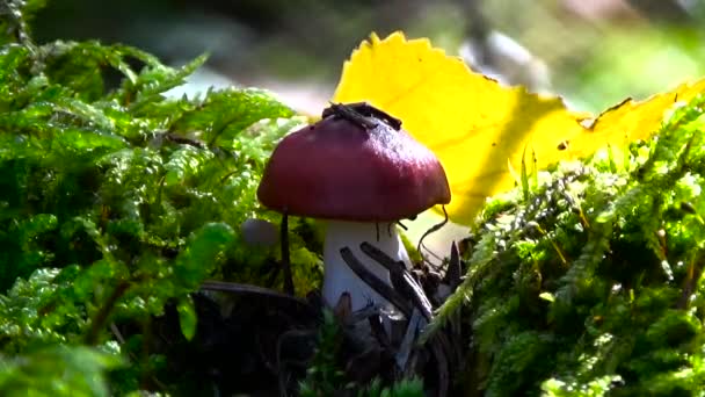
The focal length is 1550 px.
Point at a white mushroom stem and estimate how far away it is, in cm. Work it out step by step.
Position in the image: (344, 274)
Endpoints: (334, 305), (379, 223)
Apparent size = √((379 - 334)² + (305 - 223)²) = 94 px
Real size ≈ 2.1 cm
Depth = focal length · real size / apparent size = 1550 · 2.1 / 94 = 34.6 cm
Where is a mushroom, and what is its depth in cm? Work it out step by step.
Position in the image: (355, 189)
Endpoints: (339, 106), (376, 303)
Apparent size = √((376 - 339)² + (303 - 106)²) = 200 px
Real size ≈ 4.3 cm
Depth = focal length · real size / apparent size = 1550 · 4.3 / 200 = 33.3 cm
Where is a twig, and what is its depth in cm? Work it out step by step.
Position in the image: (252, 291)
Endpoints: (203, 282), (310, 305)
Apparent size = √((310 - 203)² + (305 - 282)²) = 109 px
Real size ≈ 2.3 cm
Depth = focal length · real size / apparent size = 1550 · 2.3 / 109 = 32.7 cm
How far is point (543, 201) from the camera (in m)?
0.329
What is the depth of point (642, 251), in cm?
30.9
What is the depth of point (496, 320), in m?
0.310
